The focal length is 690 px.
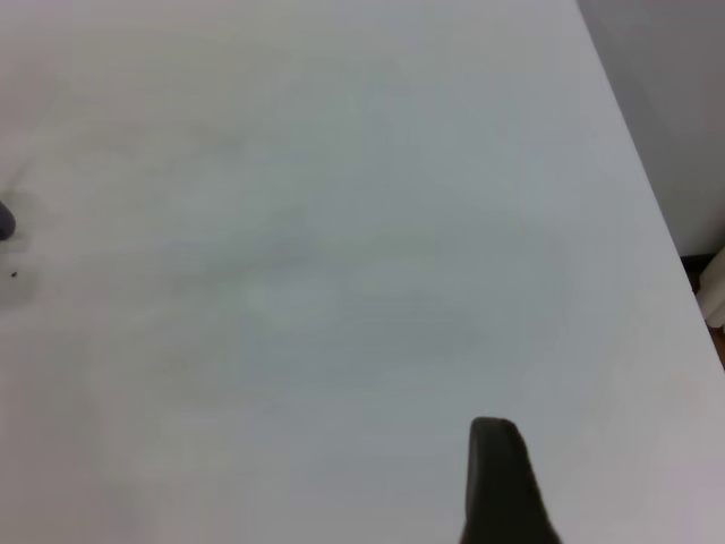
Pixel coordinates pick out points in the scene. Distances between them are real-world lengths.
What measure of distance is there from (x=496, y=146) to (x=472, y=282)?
0.136m

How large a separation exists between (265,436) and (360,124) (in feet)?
0.934

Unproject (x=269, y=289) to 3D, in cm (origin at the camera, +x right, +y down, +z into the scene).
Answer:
(-6.7, 0.9, 52.8)

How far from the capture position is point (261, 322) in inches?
20.27

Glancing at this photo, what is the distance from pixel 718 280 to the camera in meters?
1.475

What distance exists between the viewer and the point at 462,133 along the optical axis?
602mm

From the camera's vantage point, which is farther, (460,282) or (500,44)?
(500,44)

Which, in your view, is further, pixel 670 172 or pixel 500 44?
pixel 670 172

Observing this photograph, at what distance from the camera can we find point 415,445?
18.63 inches

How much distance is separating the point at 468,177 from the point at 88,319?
0.321 m

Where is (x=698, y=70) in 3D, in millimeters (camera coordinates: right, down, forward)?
(504, -305, 1024)

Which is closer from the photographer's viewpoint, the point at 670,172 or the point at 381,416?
the point at 381,416

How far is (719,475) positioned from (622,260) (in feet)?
0.556

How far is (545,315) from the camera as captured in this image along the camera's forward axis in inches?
20.49

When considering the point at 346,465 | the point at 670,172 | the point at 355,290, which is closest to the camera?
the point at 346,465

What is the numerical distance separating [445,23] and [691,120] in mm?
648

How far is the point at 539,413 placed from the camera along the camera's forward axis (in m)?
0.485

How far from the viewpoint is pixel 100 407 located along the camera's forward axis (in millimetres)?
484

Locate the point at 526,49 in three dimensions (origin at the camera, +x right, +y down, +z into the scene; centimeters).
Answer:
(15.9, -21.4, 64.9)

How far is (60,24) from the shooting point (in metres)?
0.656

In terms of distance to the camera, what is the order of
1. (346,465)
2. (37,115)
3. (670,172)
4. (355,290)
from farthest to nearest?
1. (670,172)
2. (37,115)
3. (355,290)
4. (346,465)

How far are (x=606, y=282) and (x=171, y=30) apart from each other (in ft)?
1.486

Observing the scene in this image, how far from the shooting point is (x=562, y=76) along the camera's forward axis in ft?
2.077
